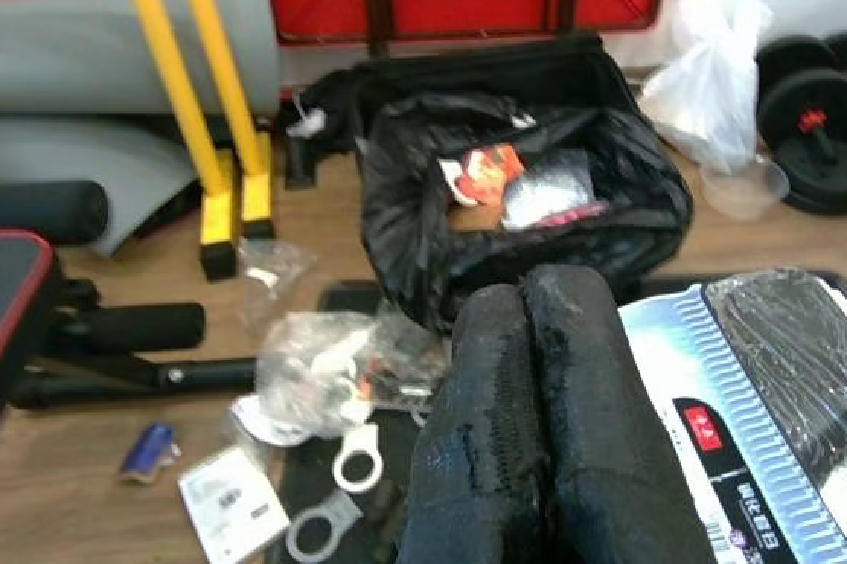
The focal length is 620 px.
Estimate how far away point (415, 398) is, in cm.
87.8
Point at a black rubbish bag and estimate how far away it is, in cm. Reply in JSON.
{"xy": [431, 267], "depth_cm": 84.1}
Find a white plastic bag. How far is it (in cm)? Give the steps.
Pixel: (698, 101)
Opposite edges: (652, 76), (756, 88)
Span in the image = √((756 − 652)² + (88 − 76)²) = 105 px
True span ≈ 21.2 cm
Distance from the camera = focal length × true span ÷ span in the image = 620 × 21.2 ÷ 105 = 125.2 cm
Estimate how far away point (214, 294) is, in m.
1.045
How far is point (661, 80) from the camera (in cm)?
133.2
